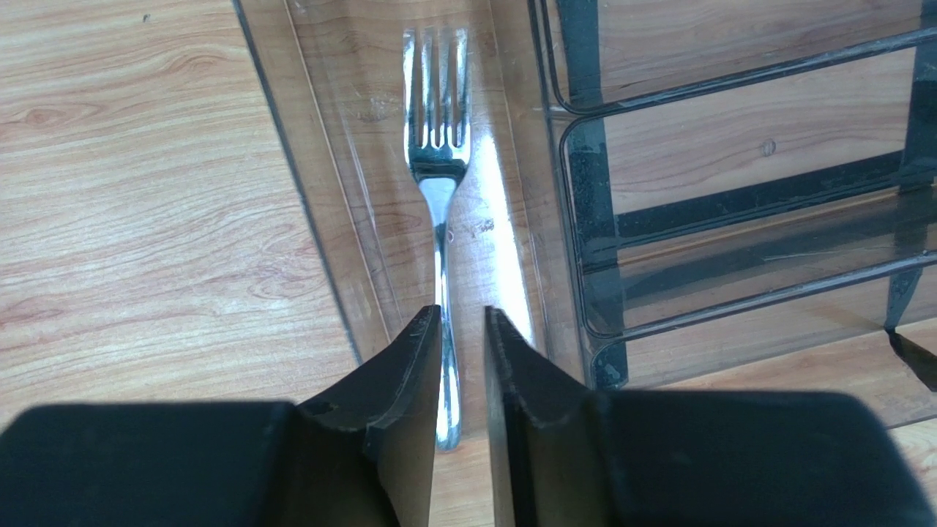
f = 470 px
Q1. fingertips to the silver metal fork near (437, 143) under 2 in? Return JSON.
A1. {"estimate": false}

